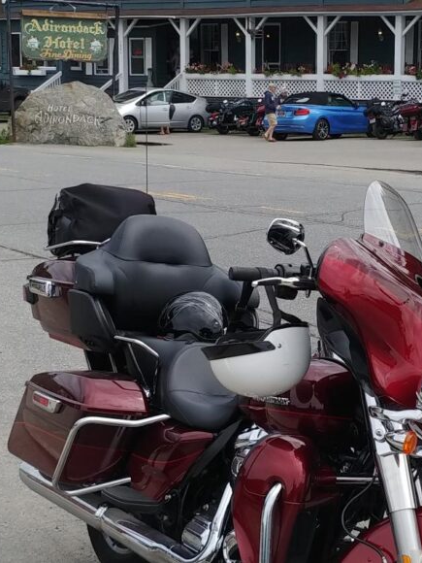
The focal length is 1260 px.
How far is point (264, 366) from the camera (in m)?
3.25
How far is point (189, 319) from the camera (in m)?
4.30
